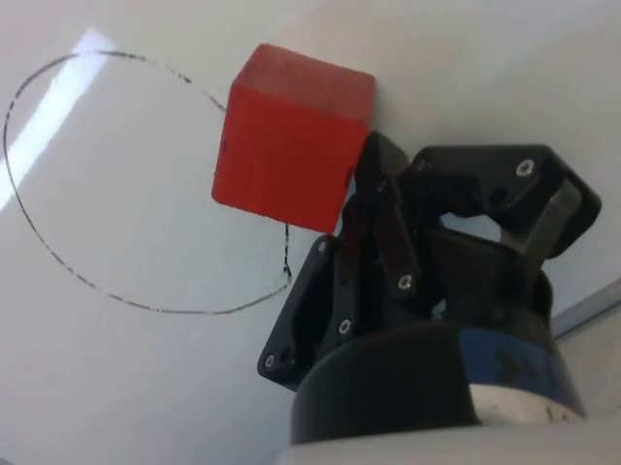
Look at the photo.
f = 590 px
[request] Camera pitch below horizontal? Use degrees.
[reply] 55
